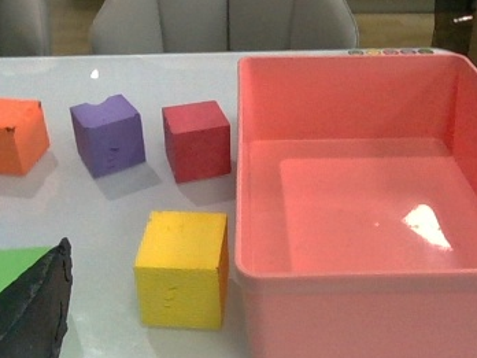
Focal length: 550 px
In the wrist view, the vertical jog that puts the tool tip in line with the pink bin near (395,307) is 18.6 centimeters down.
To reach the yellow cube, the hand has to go left.
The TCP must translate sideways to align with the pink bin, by 9.0 centimeters right.
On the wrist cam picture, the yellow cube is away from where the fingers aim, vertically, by 20.1 centimeters down.
